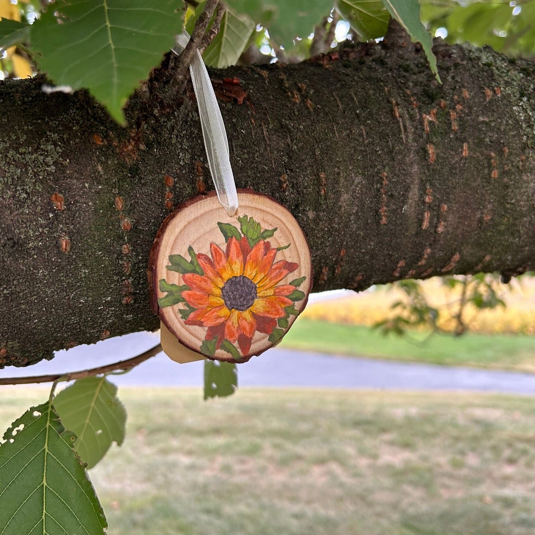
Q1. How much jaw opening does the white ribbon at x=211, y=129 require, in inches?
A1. 0.4 in

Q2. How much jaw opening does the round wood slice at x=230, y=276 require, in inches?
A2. 2.9 in

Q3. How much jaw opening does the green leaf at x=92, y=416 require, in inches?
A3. 1.5 in

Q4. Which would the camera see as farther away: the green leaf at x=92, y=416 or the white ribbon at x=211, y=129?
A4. the green leaf

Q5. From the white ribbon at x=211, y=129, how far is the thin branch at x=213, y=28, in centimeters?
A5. 4.2 cm

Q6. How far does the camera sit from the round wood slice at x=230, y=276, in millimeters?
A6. 377 mm

